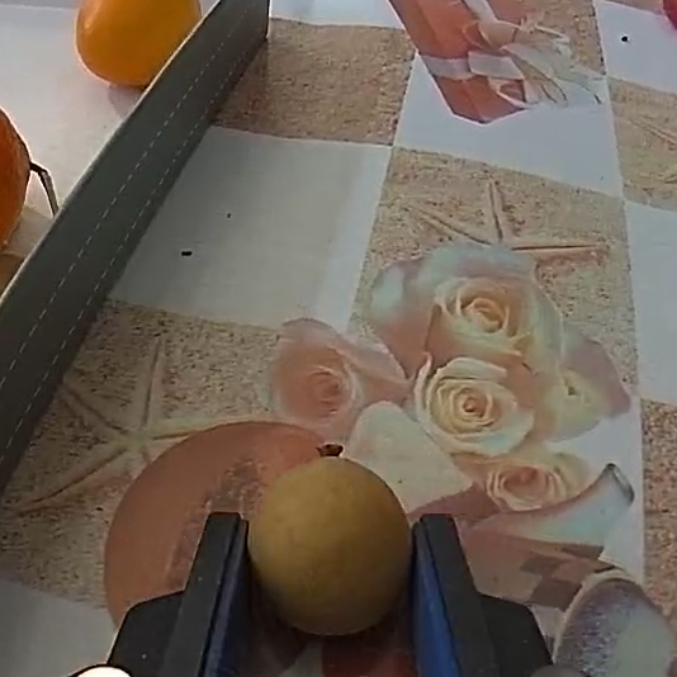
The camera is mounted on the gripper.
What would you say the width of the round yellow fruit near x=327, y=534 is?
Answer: Best guess: 2.3 centimeters.
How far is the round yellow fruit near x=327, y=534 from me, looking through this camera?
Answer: It's about 10.5 centimeters away.
